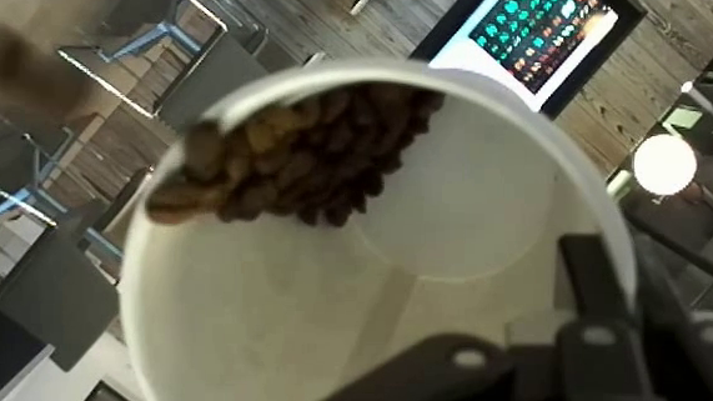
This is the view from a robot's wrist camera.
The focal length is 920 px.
Q1. distance the surface at [683, 24] and the surface at [706, 163]
In m, please. Number only.
A1. 0.74

Q2. how far is the surface at [699, 214] from the surface at [226, 30] in real life
In m, please. Number only.
A2. 2.52

Q3. Distance from the surface at [606, 239] to the surface at [415, 18] (m)? Number only.
A3. 4.57

Q4. Distance of the surface at [683, 24] from the lens (m)? Number only.
A4. 4.68

